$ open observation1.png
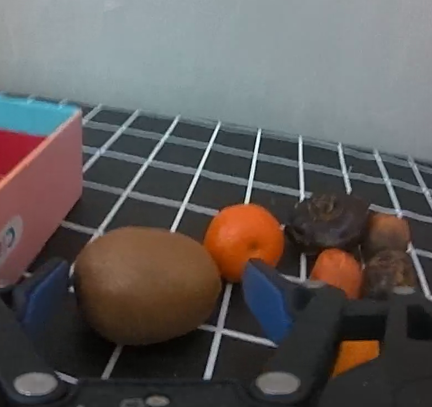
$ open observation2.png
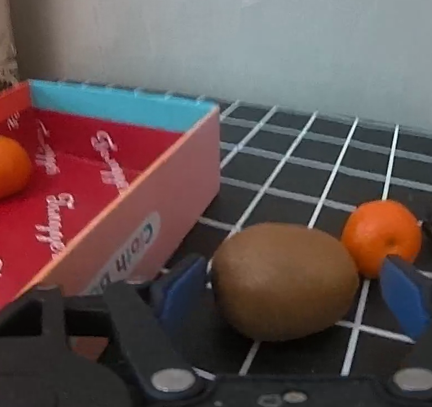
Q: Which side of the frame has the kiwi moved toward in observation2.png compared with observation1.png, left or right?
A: right
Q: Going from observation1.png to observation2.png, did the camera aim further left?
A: yes
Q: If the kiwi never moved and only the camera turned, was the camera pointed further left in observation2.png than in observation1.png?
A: yes
